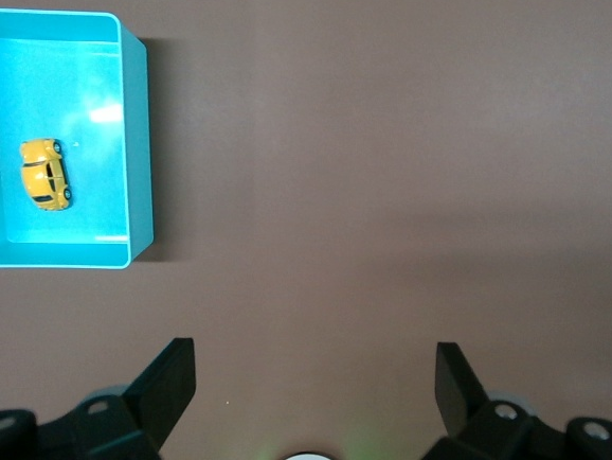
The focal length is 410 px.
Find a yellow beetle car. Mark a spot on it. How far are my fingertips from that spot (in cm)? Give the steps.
Where the fingertips would meet: pixel (316, 365), depth ≈ 16.4 cm
Yellow beetle car: pixel (43, 174), depth ≈ 58.0 cm
Forward = object depth - fingertip depth = 58.0 - 16.4 = 41.6 cm
Right of the fingertips ≈ -41.6 cm
Down from the fingertips ≈ -11.3 cm
Distance = √(forward² + right² + down²) = √(41.6² + (-41.6)² + (-11.3)²) = 59.9 cm
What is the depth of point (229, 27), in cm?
59.9
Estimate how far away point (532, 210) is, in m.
0.66
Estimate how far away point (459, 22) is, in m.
0.61
